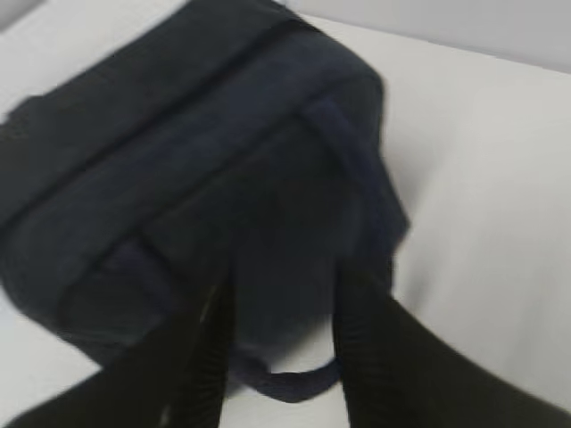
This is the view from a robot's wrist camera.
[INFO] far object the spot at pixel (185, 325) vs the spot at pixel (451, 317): the spot at pixel (451, 317)
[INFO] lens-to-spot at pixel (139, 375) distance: 68 mm
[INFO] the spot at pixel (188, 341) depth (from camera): 79 mm
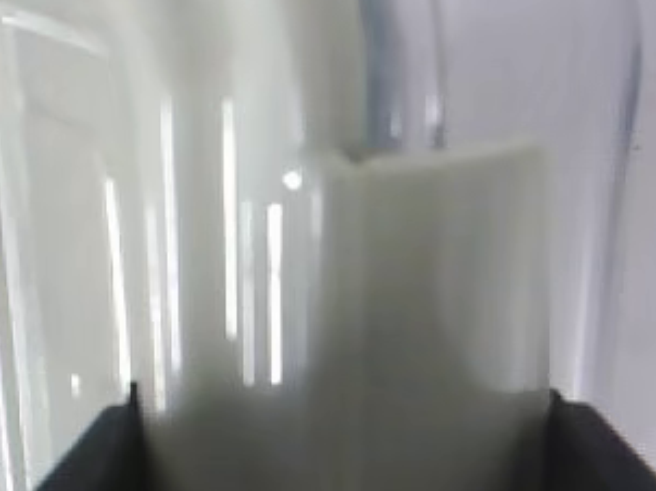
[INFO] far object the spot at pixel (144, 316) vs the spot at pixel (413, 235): the spot at pixel (144, 316)
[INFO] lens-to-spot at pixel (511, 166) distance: 93 mm
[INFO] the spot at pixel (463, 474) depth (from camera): 98 mm
